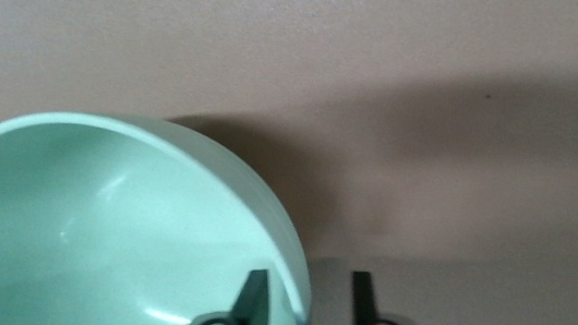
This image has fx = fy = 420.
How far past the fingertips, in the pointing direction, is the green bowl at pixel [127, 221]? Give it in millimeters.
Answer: Approx. 25 mm
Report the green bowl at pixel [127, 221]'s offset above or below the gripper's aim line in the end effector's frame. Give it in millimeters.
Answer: 22 mm up
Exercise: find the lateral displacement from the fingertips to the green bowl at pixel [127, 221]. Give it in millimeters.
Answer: 83 mm left
